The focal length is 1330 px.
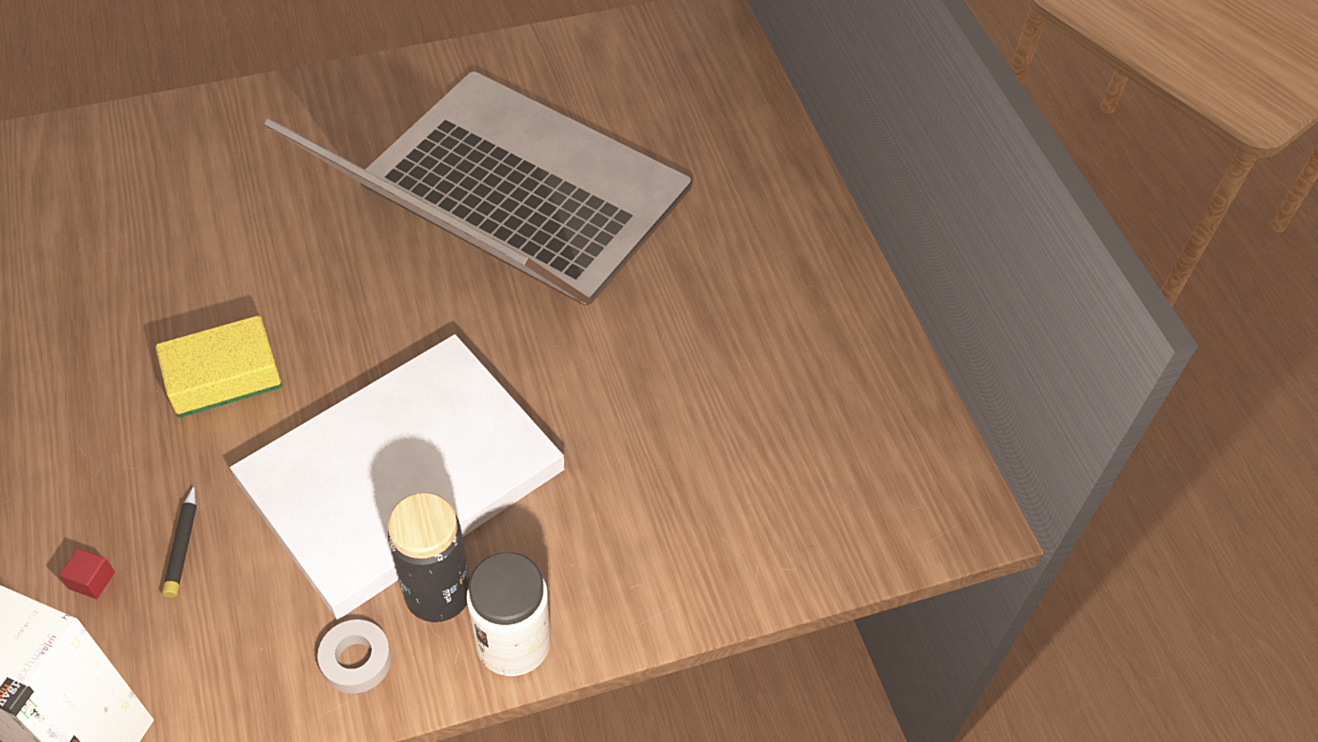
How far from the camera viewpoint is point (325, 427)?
4.233 ft

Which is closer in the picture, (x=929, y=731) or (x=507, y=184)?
(x=507, y=184)

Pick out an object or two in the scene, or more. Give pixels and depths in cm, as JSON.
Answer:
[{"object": "sponge", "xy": [217, 366], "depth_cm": 131.3}]

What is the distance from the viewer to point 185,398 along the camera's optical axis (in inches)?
51.35

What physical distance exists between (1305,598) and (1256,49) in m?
0.803

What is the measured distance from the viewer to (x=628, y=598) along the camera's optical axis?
1.229 m

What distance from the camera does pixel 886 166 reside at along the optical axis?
4.644 feet

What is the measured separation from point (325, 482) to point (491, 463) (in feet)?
0.514

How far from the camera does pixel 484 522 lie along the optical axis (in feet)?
4.159

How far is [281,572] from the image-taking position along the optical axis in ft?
4.043

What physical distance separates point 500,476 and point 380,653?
19.9 centimetres

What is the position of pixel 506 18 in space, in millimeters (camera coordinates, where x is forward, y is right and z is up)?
(2606, -299, 690)

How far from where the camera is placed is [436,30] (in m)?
2.579

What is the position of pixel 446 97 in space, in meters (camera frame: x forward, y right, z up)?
(1.581, -0.252, 0.325)

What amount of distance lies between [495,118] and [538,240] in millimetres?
197

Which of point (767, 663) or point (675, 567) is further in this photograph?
point (767, 663)

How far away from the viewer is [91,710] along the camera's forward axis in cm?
104.3

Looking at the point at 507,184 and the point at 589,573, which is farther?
the point at 507,184
